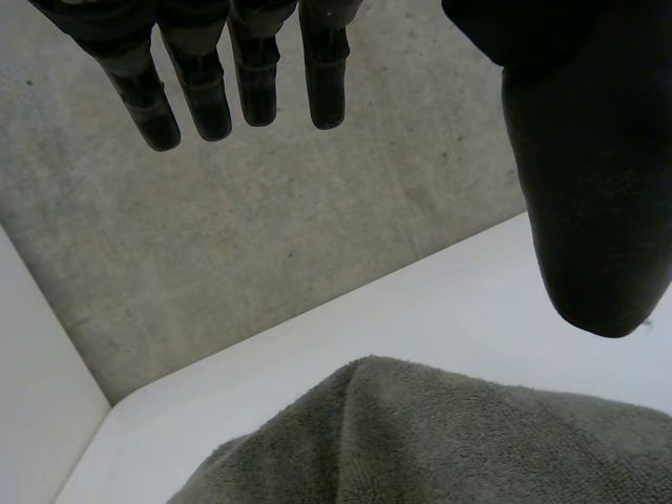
Input: depth from camera for the spot at (413, 203)
A: 0.34 m B: 0.71 m
Output: B
Input: Compared with the spot at (450, 288), is the spot at (278, 247) closer to the camera?
A: Yes B: No
Output: B
Input: Is the spot at (222, 231) further back in the scene than the spot at (458, 306)?
A: Yes B: No
Output: A
Input: What depth does the camera see the spot at (155, 399) at?
A: 0.60 m B: 1.24 m
Output: A
Input: I'm wondering how far the spot at (458, 306) is from the spot at (222, 231).
A: 1.28 m B: 0.37 m C: 0.56 m D: 0.85 m
Output: B
Input: Is it more than 1.4 m from the camera to the spot at (192, 327)?
A: Yes B: No
Output: B
Input: dist the spot at (413, 203) to the spot at (155, 399)?
A: 0.88 m B: 0.51 m
Output: B
